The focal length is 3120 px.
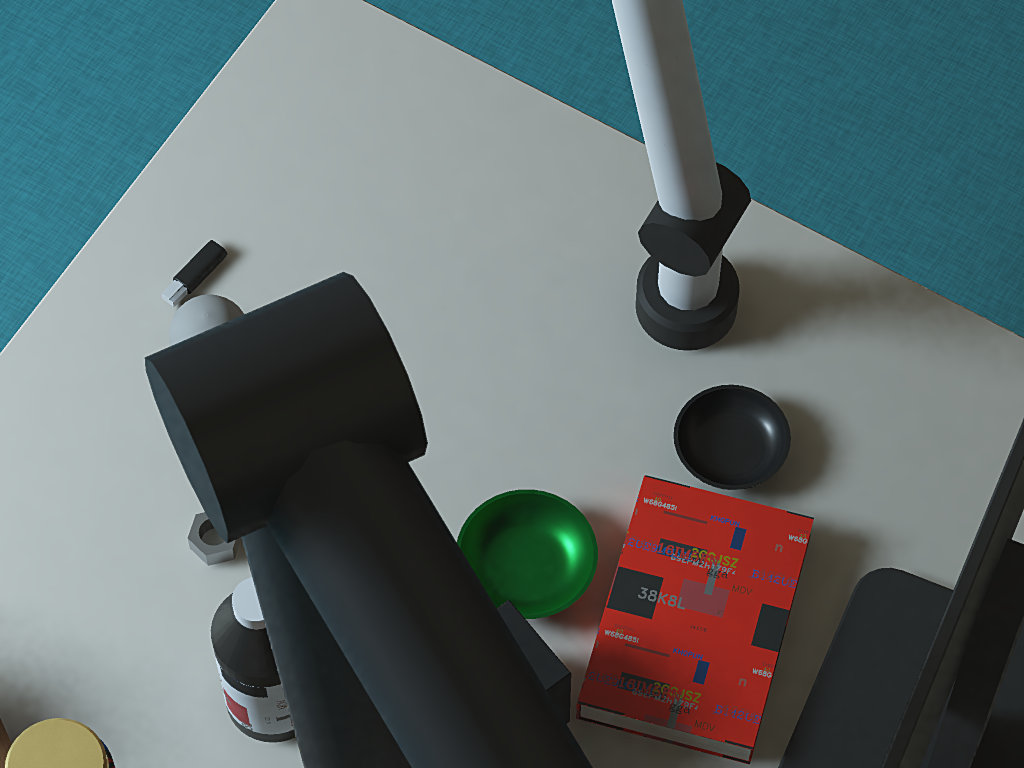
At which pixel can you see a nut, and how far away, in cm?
(206, 550), 211.3 cm

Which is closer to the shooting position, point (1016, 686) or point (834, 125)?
point (1016, 686)

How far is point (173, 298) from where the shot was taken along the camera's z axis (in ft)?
7.261

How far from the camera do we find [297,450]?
1.384 m

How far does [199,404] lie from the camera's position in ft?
4.510

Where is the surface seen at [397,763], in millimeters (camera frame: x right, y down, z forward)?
(-60, 198, 1629)

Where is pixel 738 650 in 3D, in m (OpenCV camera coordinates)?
(0.150, 0.176, 2.066)

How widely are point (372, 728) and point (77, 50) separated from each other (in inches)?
67.42

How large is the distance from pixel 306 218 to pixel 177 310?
0.444 feet

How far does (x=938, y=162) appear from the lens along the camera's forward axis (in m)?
3.115

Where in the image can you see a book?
(695, 619)

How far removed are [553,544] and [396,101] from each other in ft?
1.242

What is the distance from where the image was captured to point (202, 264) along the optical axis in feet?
7.294

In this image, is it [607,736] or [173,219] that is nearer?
[607,736]

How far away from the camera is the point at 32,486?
7.070ft

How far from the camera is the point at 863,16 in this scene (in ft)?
10.488

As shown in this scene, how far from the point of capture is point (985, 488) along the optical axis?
215.2 centimetres

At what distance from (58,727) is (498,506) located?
0.363 meters

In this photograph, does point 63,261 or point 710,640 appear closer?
point 710,640
